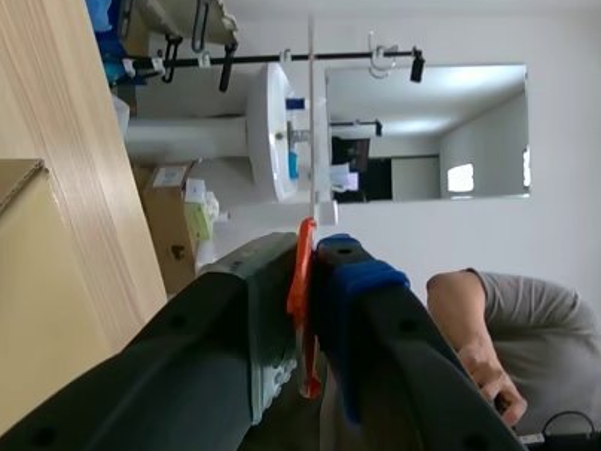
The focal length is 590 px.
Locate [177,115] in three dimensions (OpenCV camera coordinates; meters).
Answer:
(-0.499, -0.451, 2.463)

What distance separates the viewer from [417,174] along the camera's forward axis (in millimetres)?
2655

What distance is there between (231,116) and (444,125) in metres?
0.95

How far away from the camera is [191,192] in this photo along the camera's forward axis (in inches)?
85.52

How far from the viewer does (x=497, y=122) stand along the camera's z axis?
2.57 meters

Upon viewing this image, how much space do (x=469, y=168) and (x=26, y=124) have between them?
8.033 ft

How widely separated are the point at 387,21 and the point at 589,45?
2.803 feet

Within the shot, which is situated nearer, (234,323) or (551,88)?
(234,323)

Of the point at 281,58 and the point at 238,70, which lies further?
the point at 238,70

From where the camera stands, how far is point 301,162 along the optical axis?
2.56 meters

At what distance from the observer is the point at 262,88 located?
7.156 ft

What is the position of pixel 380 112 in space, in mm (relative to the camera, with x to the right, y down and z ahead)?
(370, -524, 2690)

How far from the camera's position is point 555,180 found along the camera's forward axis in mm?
2377

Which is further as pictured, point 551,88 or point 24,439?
point 551,88

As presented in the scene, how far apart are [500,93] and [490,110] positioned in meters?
0.13

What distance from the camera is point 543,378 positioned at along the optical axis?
929mm

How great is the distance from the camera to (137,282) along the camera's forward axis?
554 millimetres
